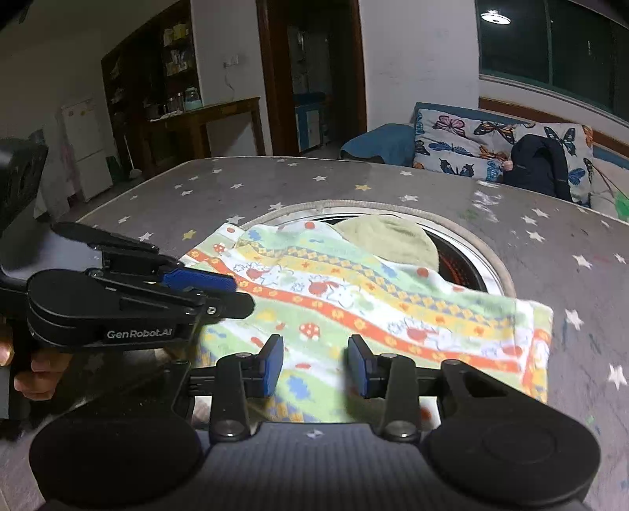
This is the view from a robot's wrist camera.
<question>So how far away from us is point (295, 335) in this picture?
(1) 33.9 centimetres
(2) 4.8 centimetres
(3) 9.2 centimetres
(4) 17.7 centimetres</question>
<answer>(4)</answer>
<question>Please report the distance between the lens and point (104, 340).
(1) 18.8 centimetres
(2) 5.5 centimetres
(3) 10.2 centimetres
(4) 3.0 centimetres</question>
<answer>(3)</answer>
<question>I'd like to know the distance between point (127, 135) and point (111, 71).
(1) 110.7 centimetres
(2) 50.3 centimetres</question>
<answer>(1)</answer>
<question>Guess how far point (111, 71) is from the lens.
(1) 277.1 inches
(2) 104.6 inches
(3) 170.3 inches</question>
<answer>(2)</answer>
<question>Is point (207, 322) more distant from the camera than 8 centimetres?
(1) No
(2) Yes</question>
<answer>(2)</answer>
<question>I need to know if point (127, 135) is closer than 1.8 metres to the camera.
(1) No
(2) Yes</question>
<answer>(1)</answer>
